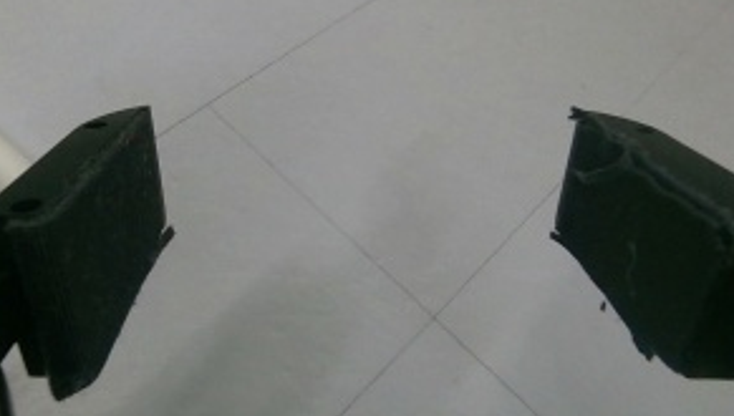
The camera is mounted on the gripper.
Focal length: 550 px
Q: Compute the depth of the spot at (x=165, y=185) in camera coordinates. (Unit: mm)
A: 150mm
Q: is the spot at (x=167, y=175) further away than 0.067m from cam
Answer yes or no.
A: yes
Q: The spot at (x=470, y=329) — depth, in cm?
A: 14.2cm
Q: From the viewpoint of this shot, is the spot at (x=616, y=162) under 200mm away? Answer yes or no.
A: yes
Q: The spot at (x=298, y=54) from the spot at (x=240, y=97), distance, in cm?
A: 2.7cm
